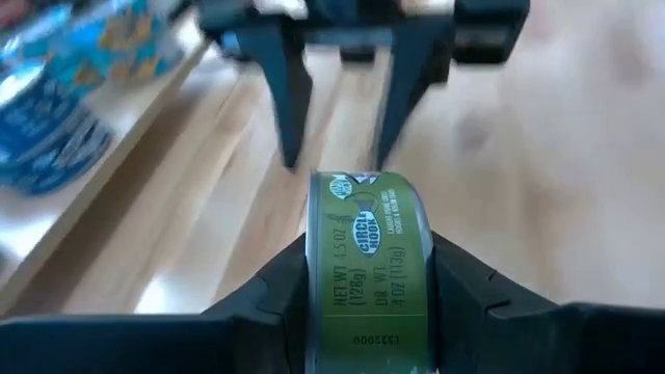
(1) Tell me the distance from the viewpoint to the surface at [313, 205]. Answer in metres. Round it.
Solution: About 0.09m from the camera.
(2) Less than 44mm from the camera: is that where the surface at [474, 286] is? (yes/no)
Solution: No
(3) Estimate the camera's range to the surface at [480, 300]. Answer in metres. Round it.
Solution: The camera is 0.06m from the surface at [480, 300].
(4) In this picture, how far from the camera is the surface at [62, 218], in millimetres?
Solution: Roughly 232mm from the viewpoint.
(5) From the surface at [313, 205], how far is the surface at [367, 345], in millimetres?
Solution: It comes to 39mm.
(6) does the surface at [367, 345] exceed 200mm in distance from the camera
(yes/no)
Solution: No
